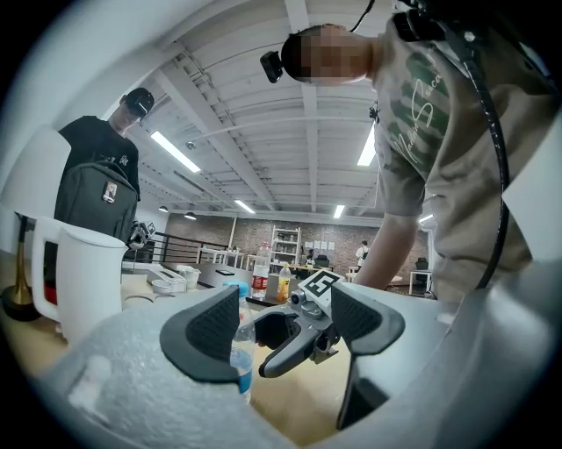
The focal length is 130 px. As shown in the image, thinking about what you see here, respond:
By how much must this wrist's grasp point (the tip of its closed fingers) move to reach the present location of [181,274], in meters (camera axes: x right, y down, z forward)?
(-0.529, 0.222, 0.450)

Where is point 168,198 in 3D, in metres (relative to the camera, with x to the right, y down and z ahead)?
(-4.688, -0.914, 4.416)

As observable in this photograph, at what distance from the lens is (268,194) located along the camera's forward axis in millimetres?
4455

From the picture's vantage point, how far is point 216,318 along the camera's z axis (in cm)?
7.1

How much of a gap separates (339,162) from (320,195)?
1.671 m

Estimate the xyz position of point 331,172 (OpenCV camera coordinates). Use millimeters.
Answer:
(1162, -1160, 2954)

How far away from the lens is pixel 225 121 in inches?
74.36

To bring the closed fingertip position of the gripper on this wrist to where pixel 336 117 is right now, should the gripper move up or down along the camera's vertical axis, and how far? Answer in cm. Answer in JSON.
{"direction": "up", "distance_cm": 127.6}

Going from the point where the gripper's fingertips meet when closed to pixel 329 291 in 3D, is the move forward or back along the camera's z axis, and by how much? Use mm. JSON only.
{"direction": "forward", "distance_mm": 79}

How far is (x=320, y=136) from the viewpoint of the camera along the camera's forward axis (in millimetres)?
2033

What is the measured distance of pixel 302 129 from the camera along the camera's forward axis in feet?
6.441

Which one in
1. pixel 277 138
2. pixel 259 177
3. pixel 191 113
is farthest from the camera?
pixel 259 177

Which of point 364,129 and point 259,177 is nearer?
point 364,129

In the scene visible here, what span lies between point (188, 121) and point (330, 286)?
3.105m

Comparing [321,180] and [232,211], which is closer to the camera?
[321,180]

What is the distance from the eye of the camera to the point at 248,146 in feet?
8.243

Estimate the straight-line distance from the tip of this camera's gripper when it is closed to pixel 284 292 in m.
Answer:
0.672

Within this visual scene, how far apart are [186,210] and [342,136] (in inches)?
234.59

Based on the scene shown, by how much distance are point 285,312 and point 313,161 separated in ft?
8.349

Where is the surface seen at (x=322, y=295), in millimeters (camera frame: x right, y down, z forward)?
(63, 118, 189)

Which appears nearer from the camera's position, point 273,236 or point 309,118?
point 309,118

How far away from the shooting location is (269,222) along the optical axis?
501.0 centimetres

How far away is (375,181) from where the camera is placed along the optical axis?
2886 millimetres

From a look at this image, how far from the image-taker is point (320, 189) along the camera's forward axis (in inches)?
152.14

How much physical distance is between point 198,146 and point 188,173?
1195 mm

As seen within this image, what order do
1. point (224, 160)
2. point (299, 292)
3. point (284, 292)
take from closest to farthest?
point (299, 292) < point (284, 292) < point (224, 160)

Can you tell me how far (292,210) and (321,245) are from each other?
1.688m
